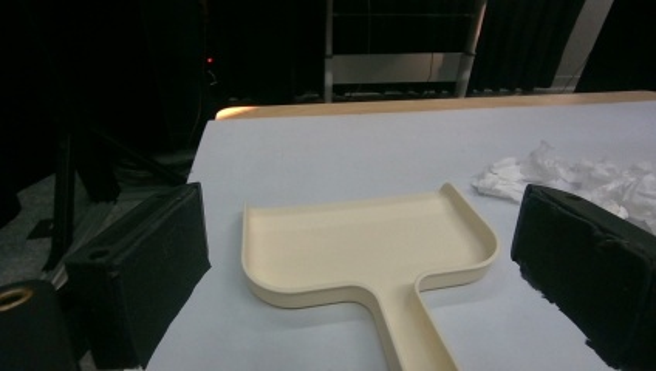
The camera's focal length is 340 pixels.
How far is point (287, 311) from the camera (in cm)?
20.1
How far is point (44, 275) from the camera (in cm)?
94.9
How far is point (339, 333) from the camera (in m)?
0.190
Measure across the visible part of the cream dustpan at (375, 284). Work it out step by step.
Actual size ≈ 14.0 cm
Endpoints: (262, 298), (483, 272)
Apparent size = √((483 − 262)² + (298 − 272)²) = 223 px
